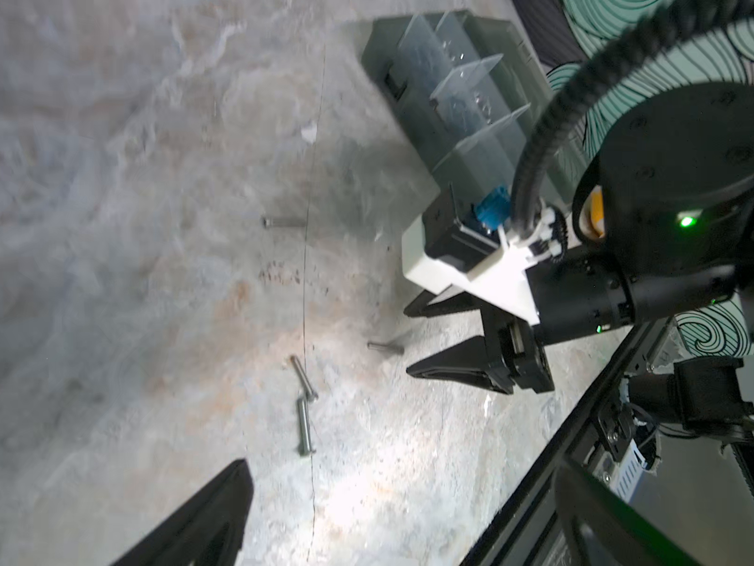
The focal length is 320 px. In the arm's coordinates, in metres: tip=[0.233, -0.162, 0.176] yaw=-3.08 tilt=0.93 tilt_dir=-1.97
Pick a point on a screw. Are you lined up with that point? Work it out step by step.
Screw: at (308, 451)
Going straight down, the gripper lands at: (287, 431)
Gap right in the image ≈ 0.015 m
Gap up in the image ≈ -0.013 m
Image right, in the arm's axes = (cos(yaw), sin(yaw)) = (cos(-3.08), sin(-3.08)) = (-0.998, -0.062)
Image up, in the arm's axes = (-sin(yaw), cos(yaw)) = (0.062, -0.998)
Move = gap right × image right + gap up × image up = 0.015 × (-0.998, -0.062) + (-0.013) × (0.062, -0.998) = (-0.016, 0.012) m
Goal = tip + move = (0.233, -0.162) + (-0.016, 0.012) = (0.217, -0.150) m
Distance to move = √((-0.016)² + 0.012²) = 0.02000 m
Lined up (within 0.02 m)? 0.02000 ≥ 0.02, so no
